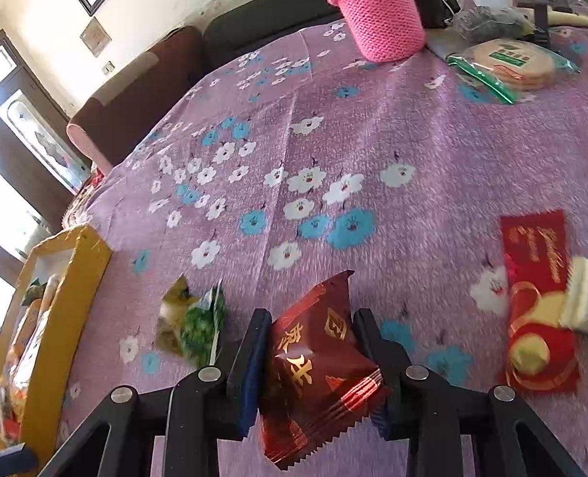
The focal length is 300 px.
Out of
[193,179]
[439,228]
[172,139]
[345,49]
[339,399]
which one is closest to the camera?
[339,399]

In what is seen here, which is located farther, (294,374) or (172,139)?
(172,139)

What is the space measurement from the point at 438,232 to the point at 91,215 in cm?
44.4

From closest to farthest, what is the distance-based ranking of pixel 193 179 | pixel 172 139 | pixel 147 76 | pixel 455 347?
pixel 455 347 < pixel 193 179 < pixel 172 139 < pixel 147 76

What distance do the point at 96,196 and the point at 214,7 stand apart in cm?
158.0

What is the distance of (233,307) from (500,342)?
0.134m

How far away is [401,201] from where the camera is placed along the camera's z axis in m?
0.152

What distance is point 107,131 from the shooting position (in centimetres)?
110.3

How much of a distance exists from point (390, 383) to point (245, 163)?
0.708 feet

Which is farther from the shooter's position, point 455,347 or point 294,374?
point 455,347

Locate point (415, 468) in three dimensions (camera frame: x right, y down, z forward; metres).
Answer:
(0.024, 0.047, 0.044)

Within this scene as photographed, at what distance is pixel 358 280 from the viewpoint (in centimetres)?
13.8

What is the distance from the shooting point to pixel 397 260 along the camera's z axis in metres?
0.134

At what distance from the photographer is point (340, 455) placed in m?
0.094

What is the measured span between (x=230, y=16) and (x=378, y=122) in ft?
5.015

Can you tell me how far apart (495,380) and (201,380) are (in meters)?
0.101

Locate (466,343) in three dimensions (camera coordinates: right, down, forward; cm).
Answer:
(6.6, 4.1, 9.8)

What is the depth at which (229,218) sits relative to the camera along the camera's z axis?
213mm

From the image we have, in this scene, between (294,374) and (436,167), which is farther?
(436,167)

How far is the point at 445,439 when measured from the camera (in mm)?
48

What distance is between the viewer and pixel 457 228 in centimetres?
12.7

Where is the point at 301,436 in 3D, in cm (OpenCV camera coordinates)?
(0.1, 5.6, 7.1)

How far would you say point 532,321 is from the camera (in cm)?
8.0
